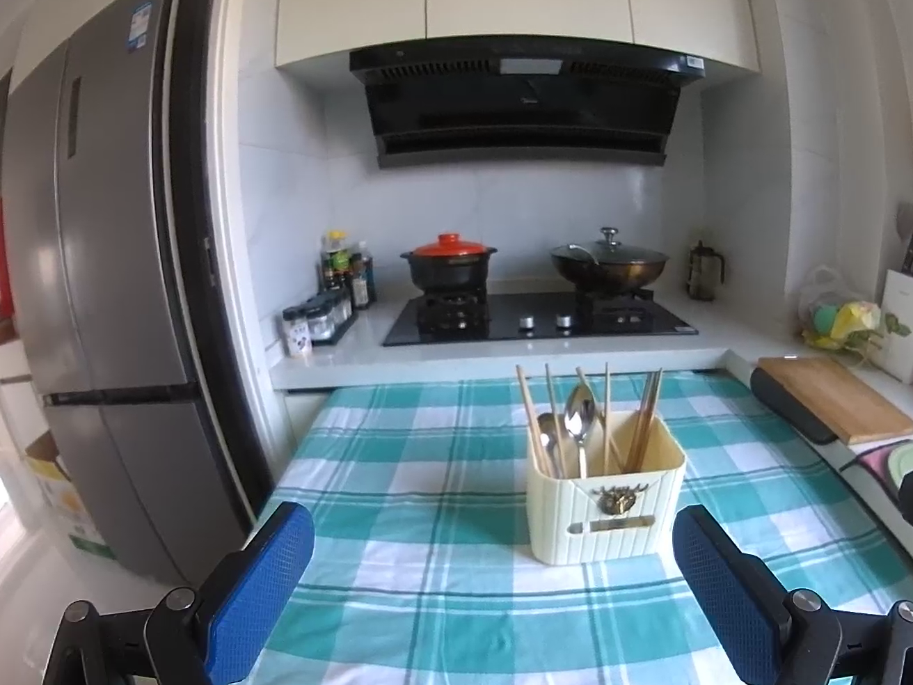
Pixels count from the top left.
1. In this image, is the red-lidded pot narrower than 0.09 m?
no
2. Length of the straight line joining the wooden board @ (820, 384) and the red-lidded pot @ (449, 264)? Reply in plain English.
It's about 0.861 m.
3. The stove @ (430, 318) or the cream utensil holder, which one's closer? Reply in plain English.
The cream utensil holder sits closer.
